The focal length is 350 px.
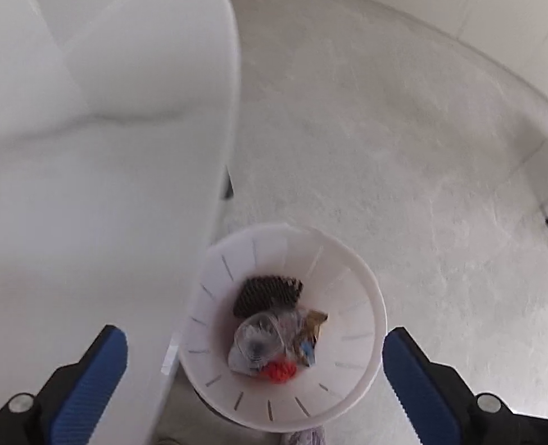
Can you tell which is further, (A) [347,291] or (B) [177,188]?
(A) [347,291]

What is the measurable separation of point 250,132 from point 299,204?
30.2 centimetres

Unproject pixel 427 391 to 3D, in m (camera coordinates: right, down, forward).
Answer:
(0.041, 0.044, 0.077)

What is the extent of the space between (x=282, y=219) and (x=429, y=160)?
0.594 meters

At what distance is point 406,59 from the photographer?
1.359 metres

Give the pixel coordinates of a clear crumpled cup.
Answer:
[257,340]

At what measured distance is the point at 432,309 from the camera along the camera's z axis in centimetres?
93.5

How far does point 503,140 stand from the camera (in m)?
1.236

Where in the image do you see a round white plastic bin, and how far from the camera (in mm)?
[358, 320], 449 mm

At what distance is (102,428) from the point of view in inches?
5.57

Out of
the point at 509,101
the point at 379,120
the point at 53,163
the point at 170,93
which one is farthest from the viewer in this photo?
the point at 509,101

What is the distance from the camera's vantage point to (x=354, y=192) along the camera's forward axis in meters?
1.065

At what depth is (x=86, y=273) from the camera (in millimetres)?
173

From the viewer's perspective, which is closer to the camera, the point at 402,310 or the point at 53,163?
the point at 53,163

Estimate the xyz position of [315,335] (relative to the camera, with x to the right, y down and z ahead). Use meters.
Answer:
(0.072, 0.191, 0.564)

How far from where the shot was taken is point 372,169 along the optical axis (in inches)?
43.48

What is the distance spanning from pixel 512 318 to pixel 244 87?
125.6 centimetres

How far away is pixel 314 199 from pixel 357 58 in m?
0.727

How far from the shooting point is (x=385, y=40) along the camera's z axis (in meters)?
1.399
